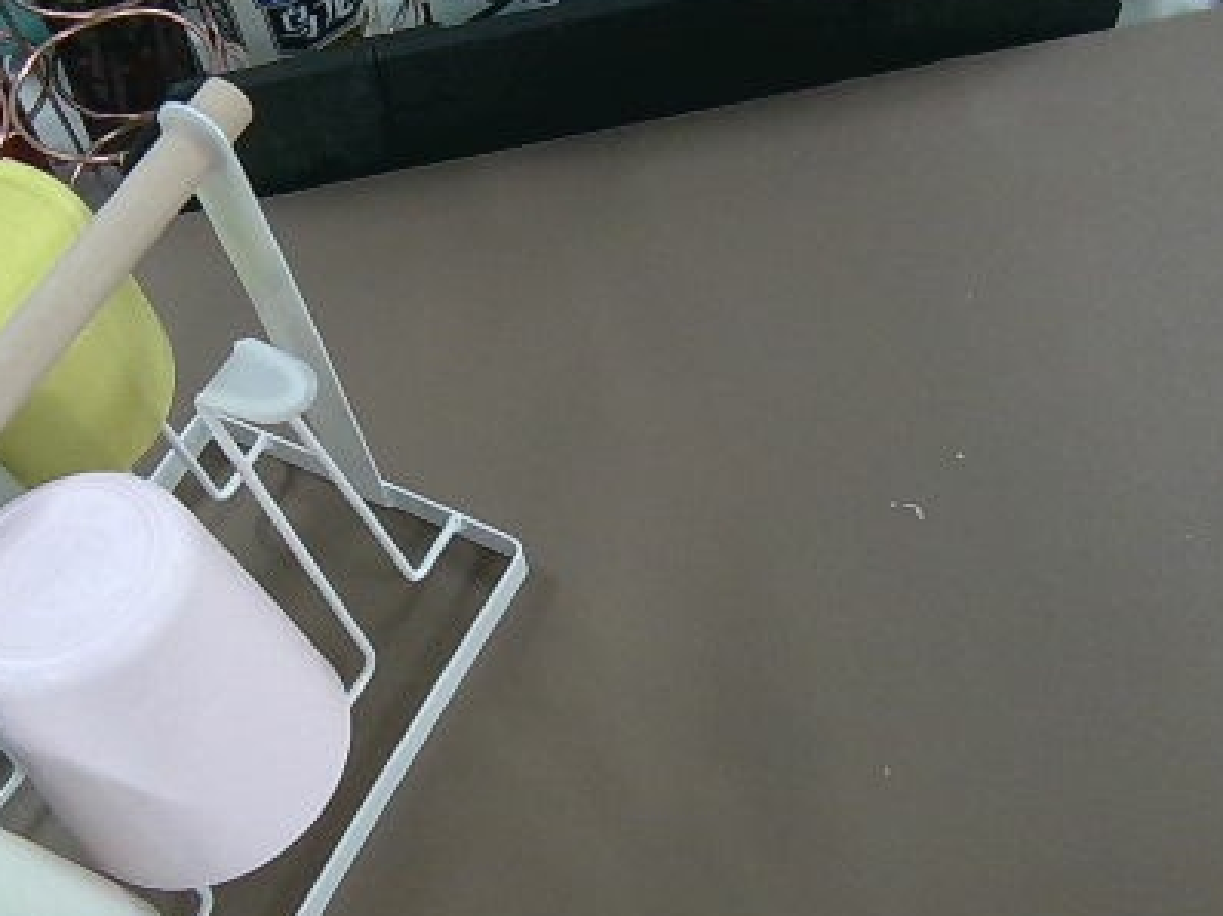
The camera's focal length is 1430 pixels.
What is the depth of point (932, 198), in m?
0.53
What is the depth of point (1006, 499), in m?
0.47
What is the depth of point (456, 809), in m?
0.43
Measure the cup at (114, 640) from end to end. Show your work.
Real size: about 10.0 cm
Endpoints: (9, 509), (281, 850)
Size in the image = sqrt((281 - 9)^2 + (850 - 509)^2) = 436 px
